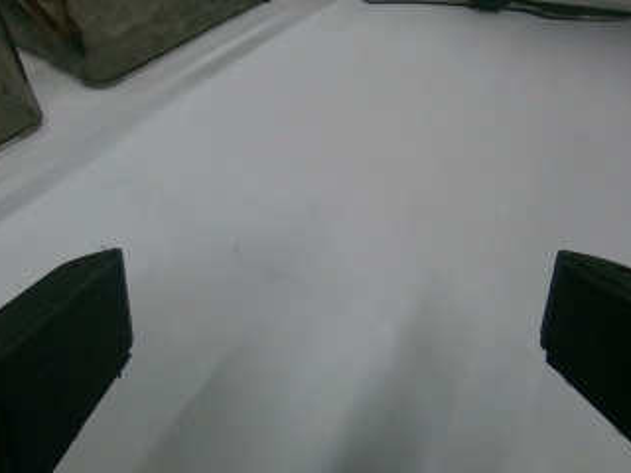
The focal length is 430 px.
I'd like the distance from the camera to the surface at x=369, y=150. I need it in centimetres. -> 19.5
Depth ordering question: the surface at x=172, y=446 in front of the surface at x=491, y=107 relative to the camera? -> yep
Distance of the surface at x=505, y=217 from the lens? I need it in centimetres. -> 18.0
